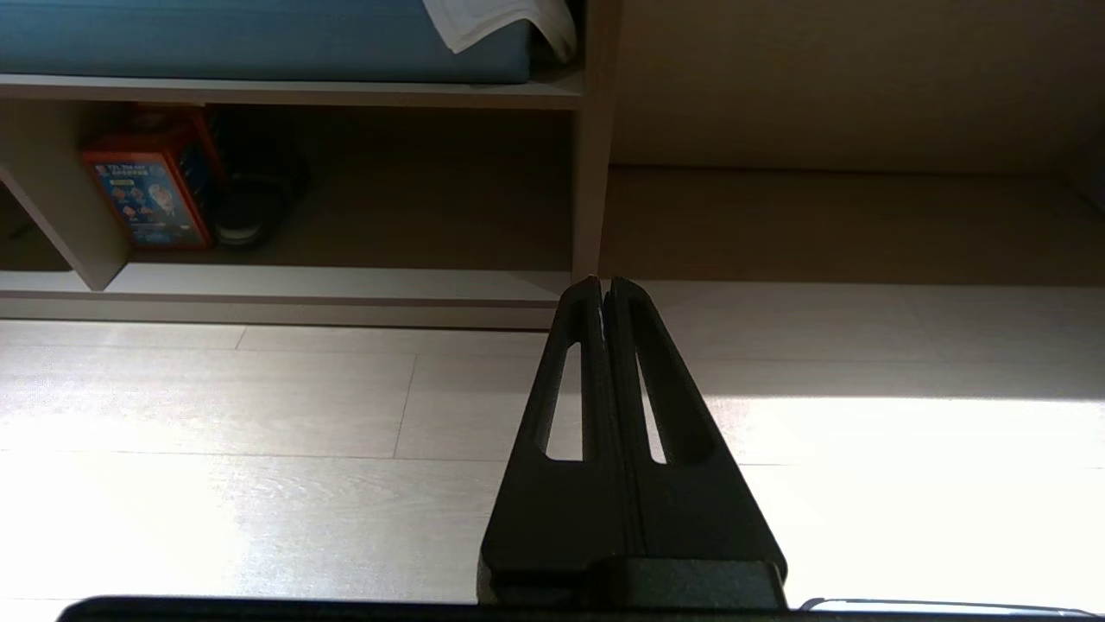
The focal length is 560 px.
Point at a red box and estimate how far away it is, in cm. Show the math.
Pixel: (148, 162)
Edges: (115, 214), (206, 163)
Apparent size = √((206 − 115)² + (214 − 163)²) = 104 px
Actual size ≈ 16.8 cm
Distance from the camera = focal length × actual size / apparent size = 560 × 16.8 / 104 = 90.5 cm
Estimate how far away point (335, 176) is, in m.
1.137
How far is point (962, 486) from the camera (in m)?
0.795
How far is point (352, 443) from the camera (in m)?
0.825
